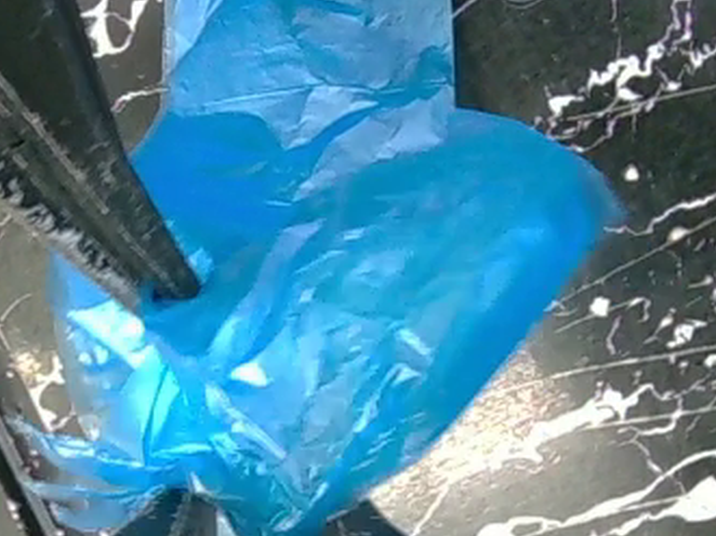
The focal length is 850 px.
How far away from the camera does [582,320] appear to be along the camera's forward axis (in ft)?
1.07

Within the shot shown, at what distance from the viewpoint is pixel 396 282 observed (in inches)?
5.03

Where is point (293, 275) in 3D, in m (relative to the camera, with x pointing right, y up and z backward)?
(-0.010, -0.001, -0.133)

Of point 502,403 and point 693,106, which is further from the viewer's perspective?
point 502,403

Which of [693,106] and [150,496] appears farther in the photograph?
[693,106]

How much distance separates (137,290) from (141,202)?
0.02m

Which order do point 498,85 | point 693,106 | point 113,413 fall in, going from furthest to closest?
point 498,85, point 693,106, point 113,413

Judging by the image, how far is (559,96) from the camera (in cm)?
32.9

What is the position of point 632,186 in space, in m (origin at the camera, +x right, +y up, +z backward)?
(0.098, 0.028, -0.321)

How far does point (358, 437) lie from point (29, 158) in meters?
0.06

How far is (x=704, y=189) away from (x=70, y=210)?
25.2cm

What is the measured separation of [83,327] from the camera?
0.492 feet

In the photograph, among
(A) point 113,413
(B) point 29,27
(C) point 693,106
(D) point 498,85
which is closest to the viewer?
(B) point 29,27

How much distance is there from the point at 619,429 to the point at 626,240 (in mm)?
70

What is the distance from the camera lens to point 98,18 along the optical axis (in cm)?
39.2

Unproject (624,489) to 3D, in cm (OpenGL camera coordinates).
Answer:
(10.0, -8.4, -32.4)

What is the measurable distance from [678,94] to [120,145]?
24.6 centimetres

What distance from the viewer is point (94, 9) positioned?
393 mm

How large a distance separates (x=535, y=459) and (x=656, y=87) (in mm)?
143

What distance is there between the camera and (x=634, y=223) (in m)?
0.32

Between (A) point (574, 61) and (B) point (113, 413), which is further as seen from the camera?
(A) point (574, 61)

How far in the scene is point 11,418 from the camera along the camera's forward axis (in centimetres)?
42.1

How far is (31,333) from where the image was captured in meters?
0.41
